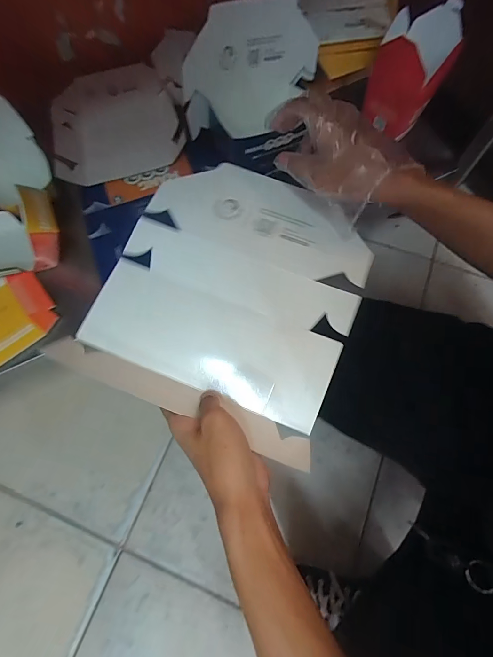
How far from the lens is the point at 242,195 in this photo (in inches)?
16.67

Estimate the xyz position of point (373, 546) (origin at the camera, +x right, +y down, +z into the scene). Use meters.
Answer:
(0.222, 0.382, 0.581)

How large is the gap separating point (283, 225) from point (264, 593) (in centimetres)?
36.2

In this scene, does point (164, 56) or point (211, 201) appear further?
point (164, 56)

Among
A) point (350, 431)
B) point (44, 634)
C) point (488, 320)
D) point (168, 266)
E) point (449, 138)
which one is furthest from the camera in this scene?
point (488, 320)

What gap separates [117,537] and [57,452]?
0.194 meters

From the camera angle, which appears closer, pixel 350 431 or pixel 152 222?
pixel 152 222

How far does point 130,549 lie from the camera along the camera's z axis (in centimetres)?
59.9

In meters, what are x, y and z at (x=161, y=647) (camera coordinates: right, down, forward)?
(-0.140, 0.528, 0.549)

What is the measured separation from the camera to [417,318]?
46.0 cm

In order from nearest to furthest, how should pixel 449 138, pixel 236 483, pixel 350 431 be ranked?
pixel 236 483
pixel 350 431
pixel 449 138

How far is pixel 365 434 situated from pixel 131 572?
482mm

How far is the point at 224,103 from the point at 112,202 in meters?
0.268

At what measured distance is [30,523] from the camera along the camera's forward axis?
0.613 meters

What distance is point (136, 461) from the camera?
64.6 cm

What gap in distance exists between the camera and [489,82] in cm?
56.0

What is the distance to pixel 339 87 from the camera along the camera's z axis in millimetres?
656

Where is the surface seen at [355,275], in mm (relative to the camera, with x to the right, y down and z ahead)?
(127, -62, 387)

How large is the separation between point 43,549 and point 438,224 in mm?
808

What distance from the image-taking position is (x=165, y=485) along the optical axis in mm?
639

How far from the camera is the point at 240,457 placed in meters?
0.275

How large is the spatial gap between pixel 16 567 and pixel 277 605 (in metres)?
0.611

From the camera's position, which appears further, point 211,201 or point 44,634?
point 44,634
